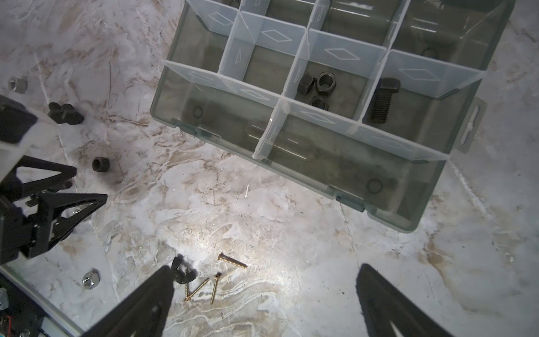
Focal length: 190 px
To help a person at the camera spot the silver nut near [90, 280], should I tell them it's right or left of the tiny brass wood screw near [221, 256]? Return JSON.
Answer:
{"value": "left"}
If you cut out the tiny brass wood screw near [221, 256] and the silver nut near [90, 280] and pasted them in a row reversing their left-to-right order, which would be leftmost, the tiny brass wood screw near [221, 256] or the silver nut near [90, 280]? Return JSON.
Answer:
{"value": "the tiny brass wood screw"}
